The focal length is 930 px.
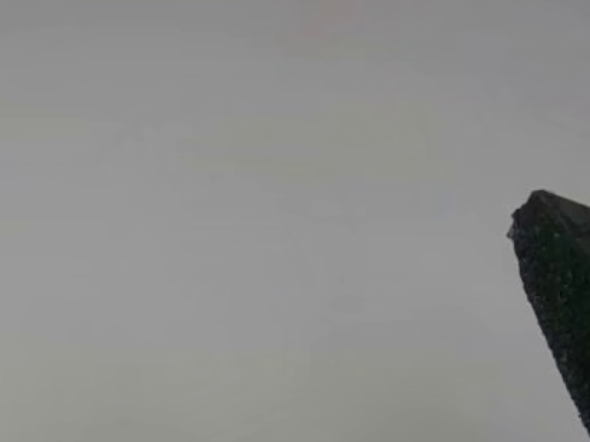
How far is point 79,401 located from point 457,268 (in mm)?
137

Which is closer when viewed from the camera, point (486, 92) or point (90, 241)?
point (90, 241)

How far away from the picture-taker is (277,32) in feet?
1.447

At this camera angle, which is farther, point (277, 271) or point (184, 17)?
point (184, 17)

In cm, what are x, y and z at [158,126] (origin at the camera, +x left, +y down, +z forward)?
(5.5, -3.8, 37.0)

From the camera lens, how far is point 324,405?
0.271 metres

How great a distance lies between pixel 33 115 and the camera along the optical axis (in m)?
0.364

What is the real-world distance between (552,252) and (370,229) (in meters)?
0.215

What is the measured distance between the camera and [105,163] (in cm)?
34.5

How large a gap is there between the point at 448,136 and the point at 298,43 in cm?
8.8

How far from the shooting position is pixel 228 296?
0.300 metres

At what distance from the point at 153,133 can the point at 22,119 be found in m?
0.054

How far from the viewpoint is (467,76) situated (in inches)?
16.88

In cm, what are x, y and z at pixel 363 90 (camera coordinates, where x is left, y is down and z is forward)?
(-2.6, -5.5, 40.8)

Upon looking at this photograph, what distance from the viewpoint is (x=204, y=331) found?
0.937 feet

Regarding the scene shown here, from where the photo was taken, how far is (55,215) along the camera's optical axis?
0.318m

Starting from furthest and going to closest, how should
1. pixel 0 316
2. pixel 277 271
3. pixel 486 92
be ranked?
1. pixel 486 92
2. pixel 277 271
3. pixel 0 316

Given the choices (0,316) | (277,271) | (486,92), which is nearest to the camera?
(0,316)

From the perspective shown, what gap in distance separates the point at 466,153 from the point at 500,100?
46 mm

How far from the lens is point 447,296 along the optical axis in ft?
1.031

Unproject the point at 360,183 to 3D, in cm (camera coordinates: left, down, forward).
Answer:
(-2.2, -1.4, 35.7)

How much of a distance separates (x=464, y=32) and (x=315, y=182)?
0.147 metres
